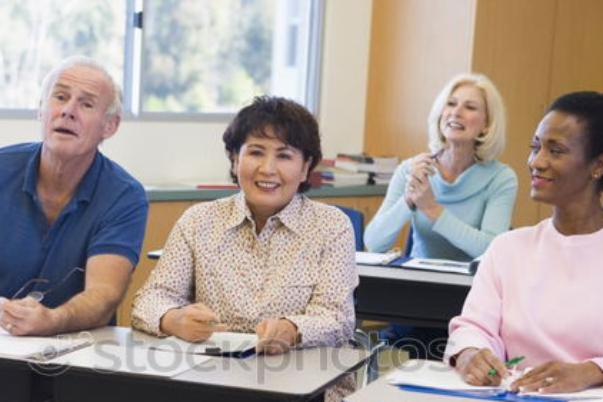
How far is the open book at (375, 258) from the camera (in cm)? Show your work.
Edges: (355, 258), (400, 258)
True size: about 15.6 cm
Apparent size = 400 - 355 = 45 px
Focal length: about 1280 px
Depth = focal length * true size / apparent size = 1280 * 15.6 / 45 = 443.7 cm
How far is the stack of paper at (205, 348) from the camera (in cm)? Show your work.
Edges: (151, 346), (255, 352)
True size: about 24.1 cm
Apparent size = sqrt((255 - 151)^2 + (352 - 346)^2) = 104 px
Depth = focal length * true size / apparent size = 1280 * 24.1 / 104 = 296.6 cm
